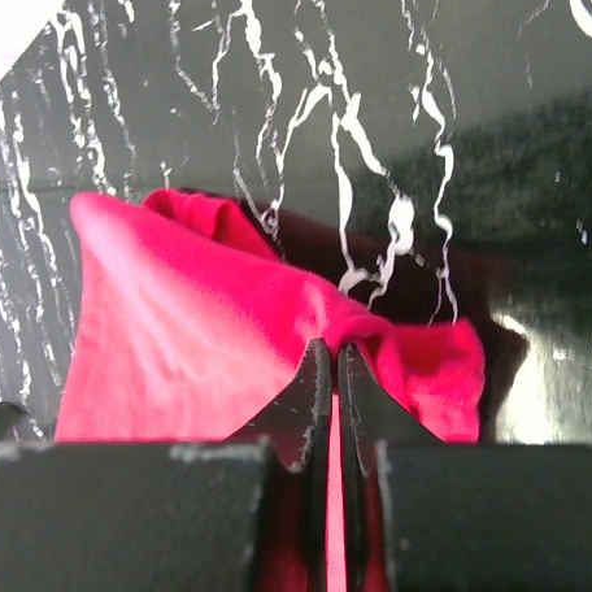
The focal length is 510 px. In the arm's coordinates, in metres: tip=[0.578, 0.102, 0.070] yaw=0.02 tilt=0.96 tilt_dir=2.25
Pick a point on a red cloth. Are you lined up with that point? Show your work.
Red cloth: at (199, 325)
Spot straight below the gripper: (408, 327)
Error right in the image ≈ -0.078 m
Error up in the image ≈ -0.005 m
Image right, in the arm's axes = (cos(yaw), sin(yaw)) = (cos(0.02), sin(0.02)) = (1.000, 0.020)
Image up, in the arm's axes = (-sin(yaw), cos(yaw)) = (-0.020, 1.000)
Move = error right × image right + error up × image up = -0.078 × (1.000, 0.020) + (-0.005) × (-0.020, 1.000) = (-0.078, -0.007) m
New position = tip + move = (0.578, 0.102) + (-0.078, -0.007) = (0.500, 0.095) m
Distance to move = √((-0.078)² + (-0.007)²) = 0.078 m
Lined up (within 0.02 m)? 0.078 ≥ 0.02, so no
